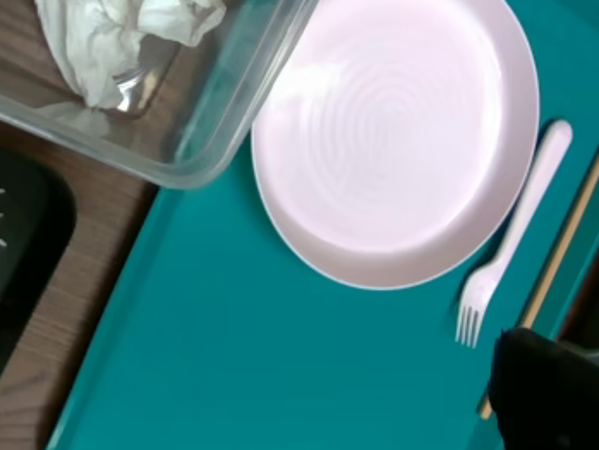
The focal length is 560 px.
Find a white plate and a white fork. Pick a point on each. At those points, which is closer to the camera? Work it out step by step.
White plate: at (395, 126), depth ≈ 32.8 cm
White fork: at (479, 287), depth ≈ 36.2 cm
Depths: 32.8 < 36.2
Closer to the camera: white plate
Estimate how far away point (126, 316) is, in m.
0.297
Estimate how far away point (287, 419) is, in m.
0.342
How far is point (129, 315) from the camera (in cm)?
29.8
